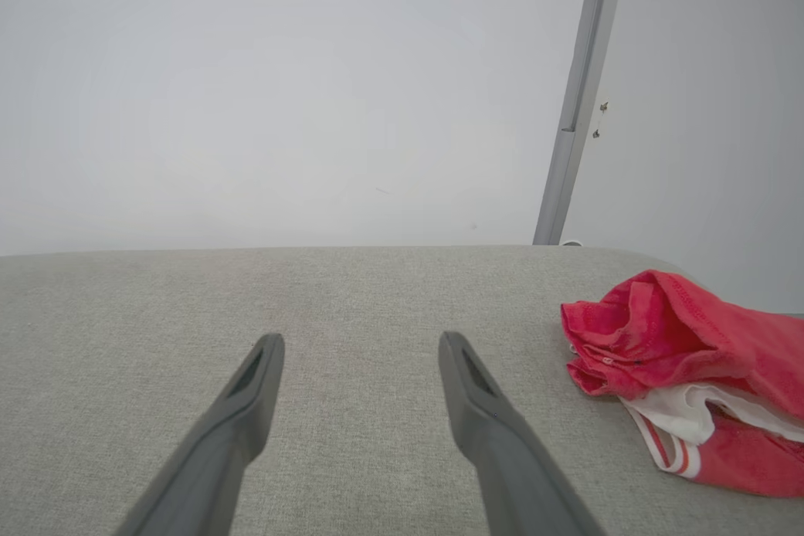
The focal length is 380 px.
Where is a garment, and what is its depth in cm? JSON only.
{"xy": [707, 370], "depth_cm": 19.0}
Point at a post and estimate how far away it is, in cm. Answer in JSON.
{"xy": [573, 123], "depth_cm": 54.4}
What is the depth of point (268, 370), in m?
0.092
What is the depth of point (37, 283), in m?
0.435
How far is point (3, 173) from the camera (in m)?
0.638
